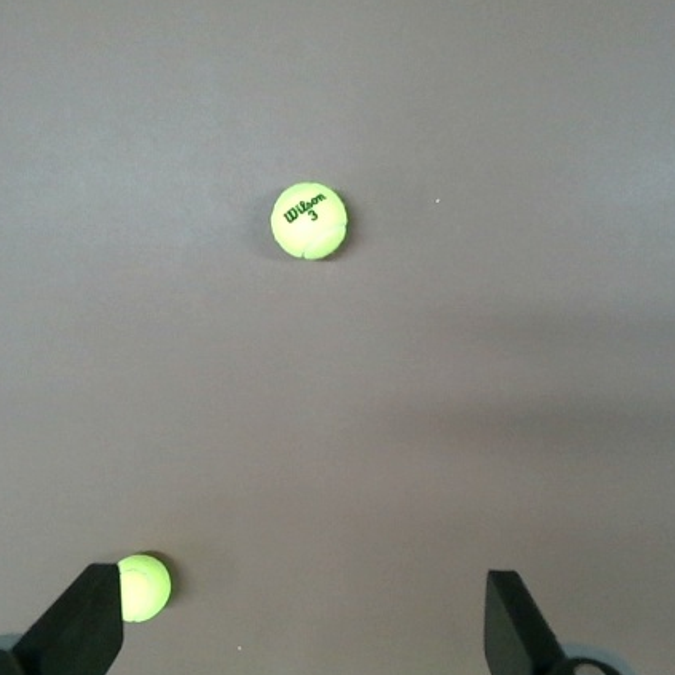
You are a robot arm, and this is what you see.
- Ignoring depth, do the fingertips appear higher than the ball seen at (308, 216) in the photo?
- No
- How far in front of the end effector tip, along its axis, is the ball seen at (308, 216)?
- Approx. 0.391m
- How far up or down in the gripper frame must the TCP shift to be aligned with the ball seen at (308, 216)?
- Up by 0.163m
